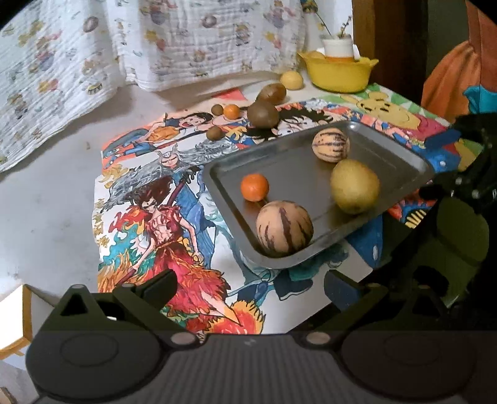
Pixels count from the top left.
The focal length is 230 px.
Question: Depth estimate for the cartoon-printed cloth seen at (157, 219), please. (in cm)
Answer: About 26.9 cm.

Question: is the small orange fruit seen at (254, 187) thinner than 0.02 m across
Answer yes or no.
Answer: no

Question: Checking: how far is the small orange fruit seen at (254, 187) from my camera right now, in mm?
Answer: I'd say 256 mm.

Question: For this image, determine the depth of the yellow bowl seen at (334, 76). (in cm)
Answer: Roughly 47.2 cm from the viewpoint.

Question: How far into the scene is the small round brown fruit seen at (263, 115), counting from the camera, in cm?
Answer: The depth is 38.0 cm.

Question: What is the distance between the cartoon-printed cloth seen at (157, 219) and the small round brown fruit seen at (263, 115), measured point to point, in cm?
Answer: The distance is about 25.3 cm.

